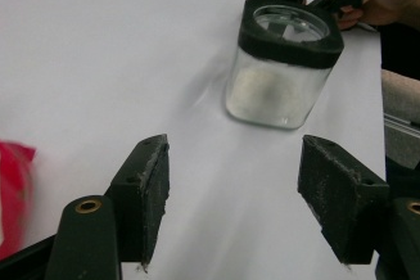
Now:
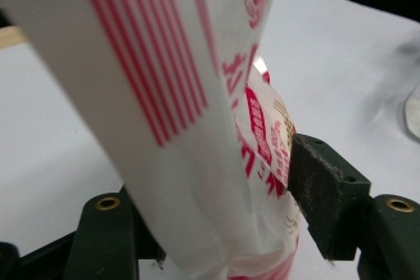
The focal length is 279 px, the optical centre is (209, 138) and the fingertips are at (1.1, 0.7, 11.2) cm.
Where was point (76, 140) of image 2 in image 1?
out of view
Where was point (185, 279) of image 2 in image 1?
out of view
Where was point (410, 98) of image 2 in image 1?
[232, 73]
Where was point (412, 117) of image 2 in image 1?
[233, 94]
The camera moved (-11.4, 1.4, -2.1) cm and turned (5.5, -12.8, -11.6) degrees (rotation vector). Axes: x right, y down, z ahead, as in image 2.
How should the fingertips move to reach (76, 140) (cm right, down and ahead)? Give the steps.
Same point in image 1: out of view, so can't triangulate
Depth by eye: about 21.2 cm
Right of the camera = (x - centre x) * depth / focal length = (76 - 209) * 21.2 / 279 = -10.1 cm
Down from the camera = (y - centre y) * depth / focal length = (140 - 138) * 21.2 / 279 = 0.2 cm
From the fingertips = (right, down, depth) - fingertips = (-10.1, 0.2, 21.2) - (1.1, 0.7, 11.2) = (-11.2, -0.5, 10.0) cm
If I closed now, would that point be between the fingertips? no
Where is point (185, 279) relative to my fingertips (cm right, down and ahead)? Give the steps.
Same point in image 1: out of view, so can't triangulate
Depth by eye: about 14.9 cm
Right of the camera = (x - centre x) * depth / focal length = (185 - 209) * 14.9 / 279 = -1.3 cm
Down from the camera = (y - centre y) * depth / focal length = (279 - 138) * 14.9 / 279 = 7.5 cm
From the fingertips = (right, down, depth) - fingertips = (-1.3, 7.5, 14.9) - (1.1, 0.7, 11.2) = (-2.4, 6.8, 3.7) cm
If I closed now, would that point be between the fingertips? no
